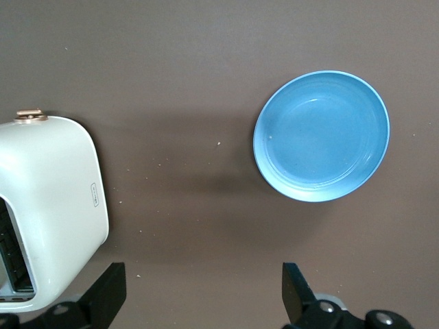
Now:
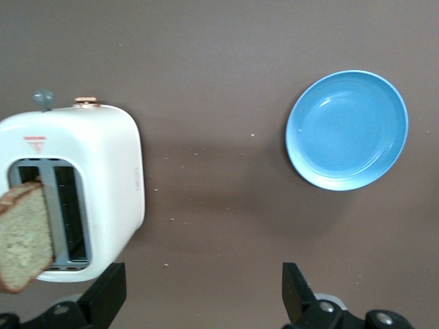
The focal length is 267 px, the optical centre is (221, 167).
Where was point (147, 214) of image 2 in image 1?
[112, 227]
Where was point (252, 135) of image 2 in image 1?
[219, 143]
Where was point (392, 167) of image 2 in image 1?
[374, 174]
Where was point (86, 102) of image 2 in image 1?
[30, 116]
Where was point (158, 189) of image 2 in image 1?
[123, 201]
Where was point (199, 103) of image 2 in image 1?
[159, 110]
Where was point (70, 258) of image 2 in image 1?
[15, 288]
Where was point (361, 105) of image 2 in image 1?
[338, 108]
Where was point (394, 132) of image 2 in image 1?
[375, 137]
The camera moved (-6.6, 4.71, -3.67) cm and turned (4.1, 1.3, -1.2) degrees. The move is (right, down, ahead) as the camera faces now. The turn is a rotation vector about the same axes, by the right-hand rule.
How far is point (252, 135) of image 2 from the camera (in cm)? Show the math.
Match in image 1: (219, 143)
Lens distortion: small
With the camera's turn undone = (219, 143) rotated by (-4.1, -1.3, 1.2) degrees = (213, 162)
Disparity in x = 213 - 252 = -39 px
Pixels from centre = 213 - 221 = -8 px
Depth = (focal length · move right - pixels from centre · move ahead) / disparity = (267 · (-6.6) - (-8) · (-3.67)) / (-39) = (-1762.2 - 29.36) / (-39) = -1791.56 / (-39) = 45.9 cm
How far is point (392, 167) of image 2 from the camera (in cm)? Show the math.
Match in image 1: (374, 174)
Lens distortion: small
With the camera's turn undone = (374, 174) rotated by (-4.1, -1.3, 1.2) degrees = (366, 196)
Disparity in y = 196 - 167 = 29 px
Pixels from centre = 196 - 167 = 29 px
Depth = (focal length · move down - pixels from centre · move ahead) / disparity = (267 · 4.71 - 29 · (-3.67)) / 29 = (1257.57 - (-106.43)) / 29 = 1364 / 29 = 47.0 cm
